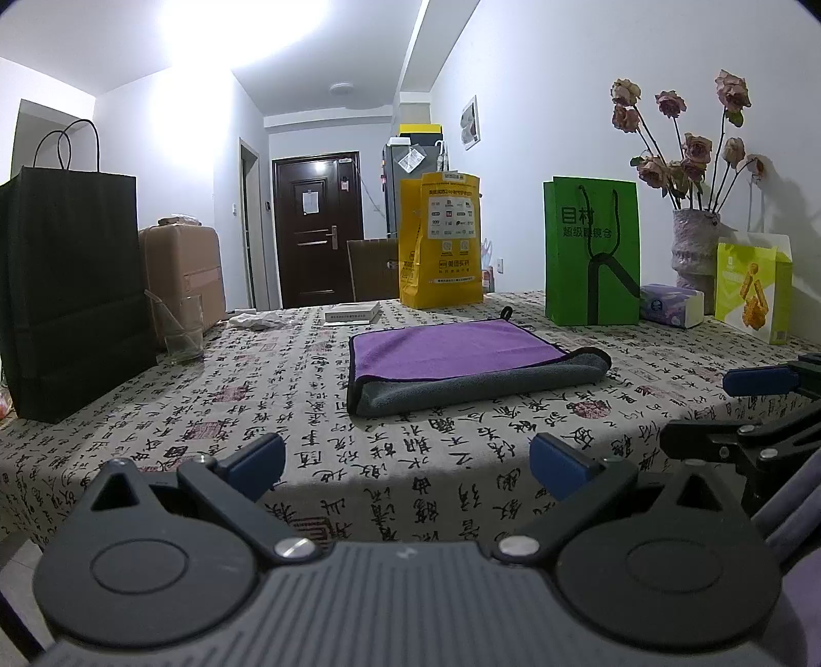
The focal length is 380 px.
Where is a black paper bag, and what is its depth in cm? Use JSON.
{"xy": [90, 278], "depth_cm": 39.2}
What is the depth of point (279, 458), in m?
0.13
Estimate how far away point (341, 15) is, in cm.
213.1
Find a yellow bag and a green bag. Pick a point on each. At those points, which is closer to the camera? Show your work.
Yellow bag: at (440, 253), depth: about 84.1 cm
Green bag: at (591, 216), depth: about 60.9 cm
Depths: 60.9 < 84.1
Answer: green bag
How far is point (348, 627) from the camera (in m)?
0.04
